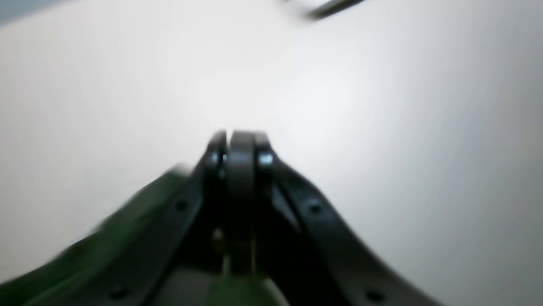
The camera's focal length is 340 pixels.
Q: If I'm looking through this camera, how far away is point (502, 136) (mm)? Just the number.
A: 372
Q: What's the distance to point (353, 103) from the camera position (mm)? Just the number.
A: 381
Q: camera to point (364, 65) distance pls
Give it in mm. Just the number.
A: 398
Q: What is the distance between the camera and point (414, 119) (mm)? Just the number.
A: 374
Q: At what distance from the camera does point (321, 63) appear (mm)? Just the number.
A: 402
